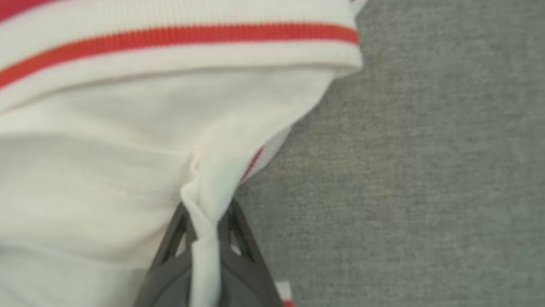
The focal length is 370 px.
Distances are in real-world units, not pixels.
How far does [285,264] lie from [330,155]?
0.03 meters

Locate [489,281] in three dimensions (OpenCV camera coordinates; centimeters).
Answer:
(5.7, 3.4, 10.9)

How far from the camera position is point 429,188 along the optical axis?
10.5cm

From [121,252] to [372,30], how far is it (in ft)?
0.27

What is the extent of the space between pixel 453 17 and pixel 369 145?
0.123ft

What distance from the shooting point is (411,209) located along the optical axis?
0.10 meters

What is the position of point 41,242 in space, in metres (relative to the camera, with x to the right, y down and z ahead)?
(-0.056, 0.022, 0.081)

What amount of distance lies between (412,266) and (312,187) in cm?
3.4

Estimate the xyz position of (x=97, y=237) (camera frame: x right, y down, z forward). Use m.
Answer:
(-0.043, 0.021, 0.084)

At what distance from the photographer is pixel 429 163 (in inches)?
4.10

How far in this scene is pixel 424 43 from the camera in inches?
4.05

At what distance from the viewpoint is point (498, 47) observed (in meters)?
0.10

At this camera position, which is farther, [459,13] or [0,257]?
[459,13]

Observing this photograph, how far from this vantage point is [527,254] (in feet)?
0.36

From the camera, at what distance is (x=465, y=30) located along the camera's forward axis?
0.10m

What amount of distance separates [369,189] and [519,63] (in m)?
0.05

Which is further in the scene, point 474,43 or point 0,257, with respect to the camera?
point 474,43

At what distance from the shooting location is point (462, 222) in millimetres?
106

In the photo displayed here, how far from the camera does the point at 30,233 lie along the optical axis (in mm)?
81

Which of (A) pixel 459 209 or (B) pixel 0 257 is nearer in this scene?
(B) pixel 0 257

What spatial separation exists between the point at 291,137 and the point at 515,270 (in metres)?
0.07
